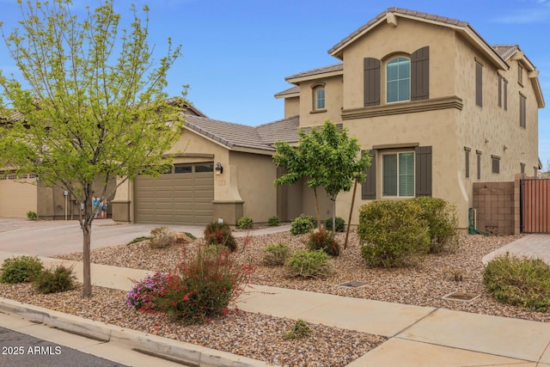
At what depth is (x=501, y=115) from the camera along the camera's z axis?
21.1 m

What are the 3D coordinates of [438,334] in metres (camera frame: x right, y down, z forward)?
(2.07, 1.91, 6.13)

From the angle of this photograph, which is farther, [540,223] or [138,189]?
[138,189]

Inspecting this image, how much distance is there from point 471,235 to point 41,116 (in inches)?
529

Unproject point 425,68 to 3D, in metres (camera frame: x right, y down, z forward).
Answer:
(5.20, -3.97, 16.75)

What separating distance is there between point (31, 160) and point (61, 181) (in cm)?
58

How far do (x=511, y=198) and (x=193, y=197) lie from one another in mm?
12247

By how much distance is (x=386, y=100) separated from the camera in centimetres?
1773

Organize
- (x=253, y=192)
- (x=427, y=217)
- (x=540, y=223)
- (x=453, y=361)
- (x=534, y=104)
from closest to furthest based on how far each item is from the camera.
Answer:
(x=453, y=361) → (x=427, y=217) → (x=540, y=223) → (x=253, y=192) → (x=534, y=104)

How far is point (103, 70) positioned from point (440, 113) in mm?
11860

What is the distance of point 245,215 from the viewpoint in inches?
778

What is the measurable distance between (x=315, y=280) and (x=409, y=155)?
29.8 ft

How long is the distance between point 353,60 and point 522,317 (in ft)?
43.7

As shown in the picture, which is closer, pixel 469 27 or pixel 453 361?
pixel 453 361

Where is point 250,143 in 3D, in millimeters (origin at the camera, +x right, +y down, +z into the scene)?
(-1034, -1669, 20516)

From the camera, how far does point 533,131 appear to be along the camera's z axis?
2728 centimetres

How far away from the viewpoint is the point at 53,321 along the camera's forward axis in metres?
7.37

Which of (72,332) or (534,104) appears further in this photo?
(534,104)

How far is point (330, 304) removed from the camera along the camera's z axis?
25.6 ft

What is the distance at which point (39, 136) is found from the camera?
7.75 m

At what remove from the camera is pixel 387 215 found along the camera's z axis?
1027 centimetres

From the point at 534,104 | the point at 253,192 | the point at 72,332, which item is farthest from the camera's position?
the point at 534,104

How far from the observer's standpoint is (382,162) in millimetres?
17906
